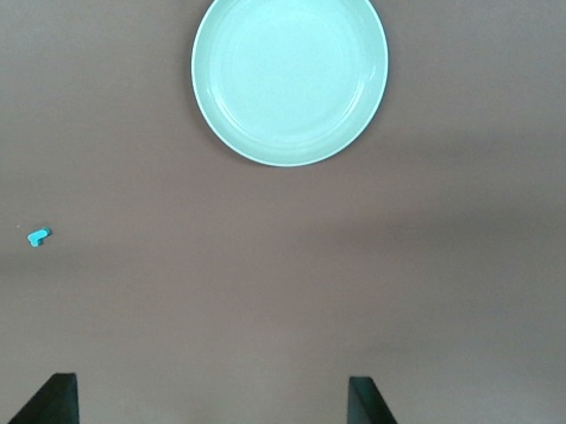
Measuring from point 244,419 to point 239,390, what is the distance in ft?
0.174

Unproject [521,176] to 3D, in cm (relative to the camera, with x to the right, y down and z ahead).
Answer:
(27.2, -4.1, 54.7)

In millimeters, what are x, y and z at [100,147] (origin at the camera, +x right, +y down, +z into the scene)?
(-206, -72, 505)

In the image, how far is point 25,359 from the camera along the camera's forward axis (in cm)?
59.0

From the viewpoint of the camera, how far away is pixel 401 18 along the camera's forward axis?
19.00 inches

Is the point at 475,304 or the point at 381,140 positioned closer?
the point at 381,140

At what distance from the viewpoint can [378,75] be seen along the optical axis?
0.479 m

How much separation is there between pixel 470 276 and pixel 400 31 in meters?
0.306

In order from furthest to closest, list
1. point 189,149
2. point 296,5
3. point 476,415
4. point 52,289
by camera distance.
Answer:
point 476,415 > point 52,289 > point 189,149 > point 296,5

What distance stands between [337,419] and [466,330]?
21.7 cm

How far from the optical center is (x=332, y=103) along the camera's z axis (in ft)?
1.647

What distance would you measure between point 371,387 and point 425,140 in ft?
1.414

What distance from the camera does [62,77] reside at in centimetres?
47.7

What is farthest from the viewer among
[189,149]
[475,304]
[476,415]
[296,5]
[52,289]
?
[476,415]

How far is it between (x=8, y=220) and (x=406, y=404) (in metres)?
0.575

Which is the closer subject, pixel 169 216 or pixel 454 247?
pixel 169 216

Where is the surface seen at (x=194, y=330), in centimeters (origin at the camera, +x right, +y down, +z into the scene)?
(-11.6, 15.5, 59.0)

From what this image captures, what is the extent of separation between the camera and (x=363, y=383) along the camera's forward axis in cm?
13.9

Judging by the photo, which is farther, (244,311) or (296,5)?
(244,311)

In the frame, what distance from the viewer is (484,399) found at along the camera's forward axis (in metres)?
0.652

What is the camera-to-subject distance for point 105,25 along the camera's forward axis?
0.464m

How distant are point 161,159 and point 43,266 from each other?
207mm

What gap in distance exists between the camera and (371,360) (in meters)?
0.620
